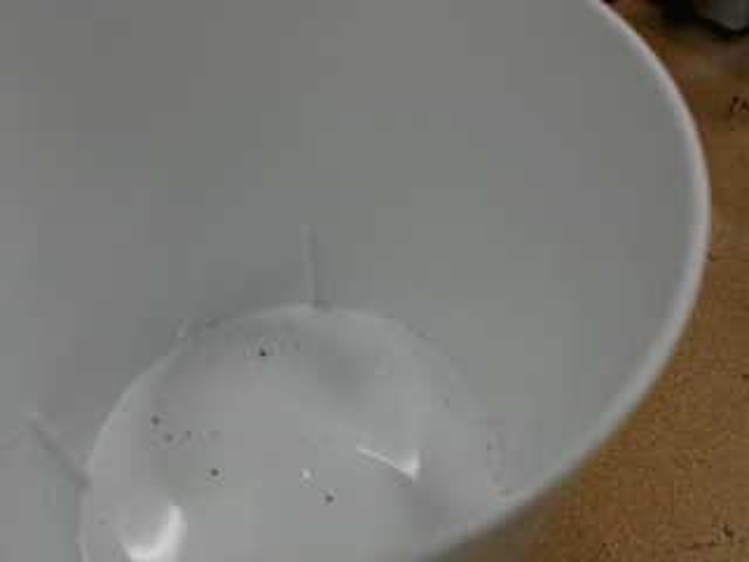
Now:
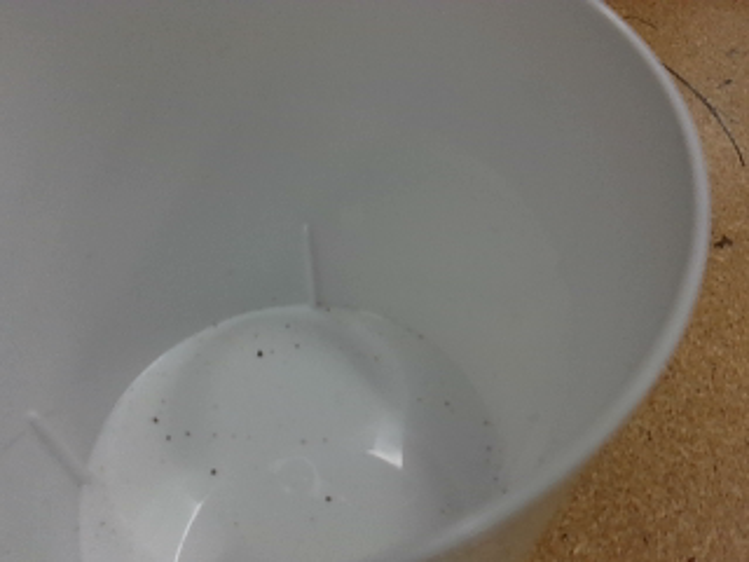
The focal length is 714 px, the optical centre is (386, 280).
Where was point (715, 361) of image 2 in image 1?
[626, 432]
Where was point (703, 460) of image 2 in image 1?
[615, 490]
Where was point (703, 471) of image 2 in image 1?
[614, 497]
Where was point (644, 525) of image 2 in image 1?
[580, 526]
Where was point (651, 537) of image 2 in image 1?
[583, 533]
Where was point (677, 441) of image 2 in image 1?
[601, 480]
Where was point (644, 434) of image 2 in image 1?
[582, 476]
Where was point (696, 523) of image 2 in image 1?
[608, 525]
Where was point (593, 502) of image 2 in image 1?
[552, 514]
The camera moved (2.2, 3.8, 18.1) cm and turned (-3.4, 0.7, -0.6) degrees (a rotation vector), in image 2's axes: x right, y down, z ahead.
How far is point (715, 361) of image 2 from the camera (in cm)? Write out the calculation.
Match in image 1: (626, 432)
Lens distortion: small
With the camera's turn undone = (626, 432) rotated by (3.4, -0.7, 0.6) degrees = (612, 390)
Shift in x = 612 - 715 = -103 px
Pixels from centre = 612 - 386 = 226 px
Depth = (focal length * move right - pixels from centre * move ahead) / shift = (714 * 2.2 - 226 * 18.1) / (-103) = (1570.8 - 4090.6) / (-103) = -2519.8 / (-103) = 24.5 cm
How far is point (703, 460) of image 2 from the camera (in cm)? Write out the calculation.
Match in image 1: (615, 490)
Lens distortion: small
With the camera's turn undone = (615, 490) rotated by (3.4, -0.7, 0.6) degrees = (600, 446)
Shift in x = 600 - 703 = -103 px
Pixels from centre = 600 - 386 = 214 px
Depth = (focal length * move right - pixels from centre * move ahead) / shift = (714 * 2.2 - 214 * 18.1) / (-103) = (1570.8 - 3873.4) / (-103) = -2302.6 / (-103) = 22.4 cm
